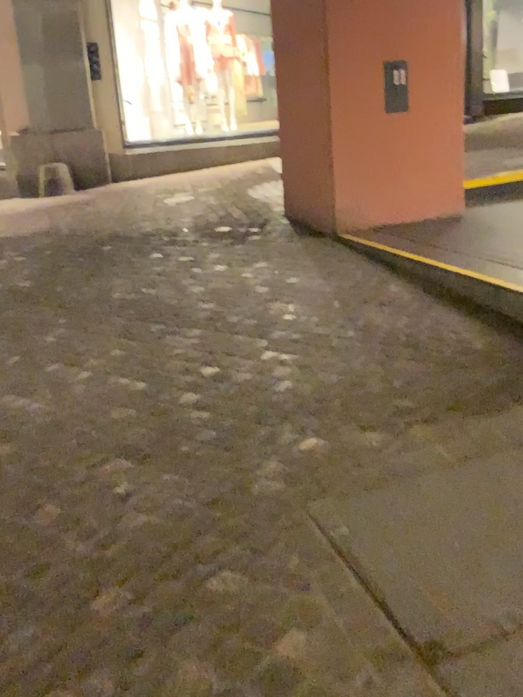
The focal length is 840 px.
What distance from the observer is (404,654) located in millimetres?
1837

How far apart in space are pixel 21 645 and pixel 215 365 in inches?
67.2

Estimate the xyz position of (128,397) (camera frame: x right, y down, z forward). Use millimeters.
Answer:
(-541, 199, 3424)

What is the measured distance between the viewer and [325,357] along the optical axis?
349cm

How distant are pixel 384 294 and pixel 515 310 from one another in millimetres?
738

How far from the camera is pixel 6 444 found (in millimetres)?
3174

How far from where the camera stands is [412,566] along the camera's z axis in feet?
6.95

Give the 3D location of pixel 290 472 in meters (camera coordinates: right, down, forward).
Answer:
(0.09, 0.39, 2.66)

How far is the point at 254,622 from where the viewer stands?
6.60 ft

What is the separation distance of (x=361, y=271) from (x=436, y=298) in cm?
71

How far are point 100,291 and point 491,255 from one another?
223 centimetres

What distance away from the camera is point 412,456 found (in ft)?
8.68

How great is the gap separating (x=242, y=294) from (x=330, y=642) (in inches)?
108

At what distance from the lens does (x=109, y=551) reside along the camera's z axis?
7.83 ft

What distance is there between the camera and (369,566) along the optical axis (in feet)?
7.04

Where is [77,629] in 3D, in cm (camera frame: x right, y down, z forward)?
(-45, 69, 208)

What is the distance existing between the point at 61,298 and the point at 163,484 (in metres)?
2.48

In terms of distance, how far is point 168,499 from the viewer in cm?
261
